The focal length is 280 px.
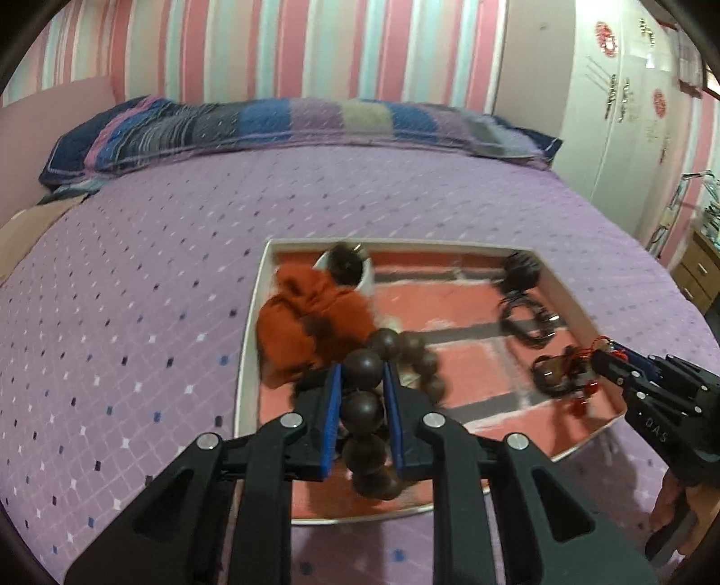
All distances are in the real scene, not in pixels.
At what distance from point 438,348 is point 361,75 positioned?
147.8 centimetres

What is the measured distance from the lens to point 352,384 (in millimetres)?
115

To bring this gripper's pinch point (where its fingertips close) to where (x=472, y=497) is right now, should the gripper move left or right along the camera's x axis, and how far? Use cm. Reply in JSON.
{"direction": "right", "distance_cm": 2.5}

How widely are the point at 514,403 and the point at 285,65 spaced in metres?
1.571

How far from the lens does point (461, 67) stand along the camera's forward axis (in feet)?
3.596

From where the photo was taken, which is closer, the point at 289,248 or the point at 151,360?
the point at 151,360

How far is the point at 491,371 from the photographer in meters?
0.210

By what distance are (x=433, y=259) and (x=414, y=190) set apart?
0.253m

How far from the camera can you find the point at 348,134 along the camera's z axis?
75.5cm

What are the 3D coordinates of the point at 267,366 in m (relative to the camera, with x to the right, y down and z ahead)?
(-0.069, 0.053, 0.195)

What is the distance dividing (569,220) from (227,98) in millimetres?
1560

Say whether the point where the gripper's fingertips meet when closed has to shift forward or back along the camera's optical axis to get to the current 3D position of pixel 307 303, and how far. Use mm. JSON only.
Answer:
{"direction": "forward", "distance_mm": 60}

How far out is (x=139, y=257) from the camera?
29.0 cm

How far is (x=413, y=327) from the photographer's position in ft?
0.786

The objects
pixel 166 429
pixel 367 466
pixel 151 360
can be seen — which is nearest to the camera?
pixel 367 466

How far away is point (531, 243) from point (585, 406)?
29.8 cm

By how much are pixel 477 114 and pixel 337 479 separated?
4.962 ft

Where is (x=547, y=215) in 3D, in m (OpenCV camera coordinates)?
(0.431, -0.183, 0.514)

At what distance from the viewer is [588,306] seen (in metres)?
0.288

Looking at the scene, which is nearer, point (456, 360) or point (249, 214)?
point (456, 360)

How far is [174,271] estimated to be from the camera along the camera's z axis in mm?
272

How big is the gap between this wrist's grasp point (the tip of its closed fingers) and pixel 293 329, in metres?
0.064

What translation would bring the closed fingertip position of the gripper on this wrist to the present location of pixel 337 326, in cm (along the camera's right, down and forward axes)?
(-1.3, -1.6, 3.6)

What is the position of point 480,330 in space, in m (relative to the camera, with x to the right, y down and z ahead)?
(0.113, 0.034, 0.243)

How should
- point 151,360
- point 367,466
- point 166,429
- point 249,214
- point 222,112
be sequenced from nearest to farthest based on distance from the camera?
point 367,466, point 166,429, point 151,360, point 249,214, point 222,112

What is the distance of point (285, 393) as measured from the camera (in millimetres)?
182

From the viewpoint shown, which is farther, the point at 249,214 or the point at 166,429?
the point at 249,214
